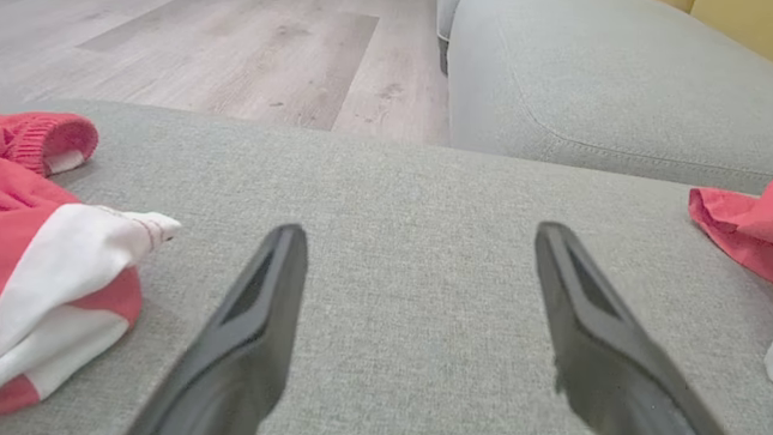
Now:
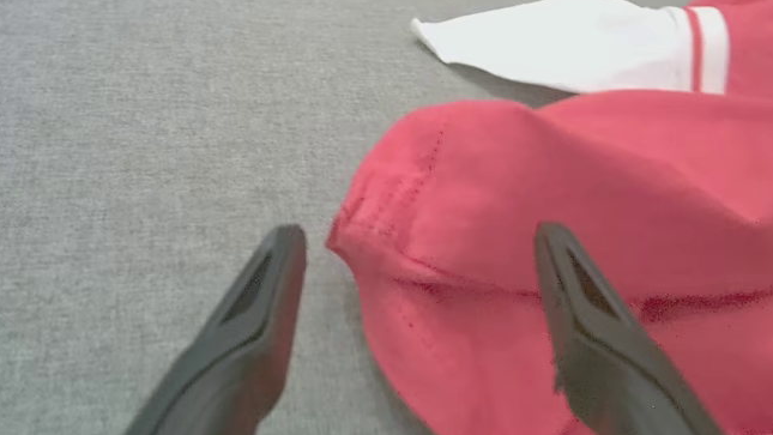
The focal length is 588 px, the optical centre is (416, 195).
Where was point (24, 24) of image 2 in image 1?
[422, 218]
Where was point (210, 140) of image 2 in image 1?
hidden
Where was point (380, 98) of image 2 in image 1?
[683, 303]
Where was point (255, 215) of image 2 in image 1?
hidden
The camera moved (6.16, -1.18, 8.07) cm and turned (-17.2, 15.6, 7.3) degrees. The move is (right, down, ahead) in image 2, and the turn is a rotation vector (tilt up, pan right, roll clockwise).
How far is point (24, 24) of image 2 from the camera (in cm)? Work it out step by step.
Match in image 1: (422, 218)
Lens distortion: too large to triangulate
Estimated depth ~ 21.8 cm
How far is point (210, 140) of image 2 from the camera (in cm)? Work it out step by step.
Match in image 1: hidden, so can't triangulate
Estimated depth ~ 19.1 cm
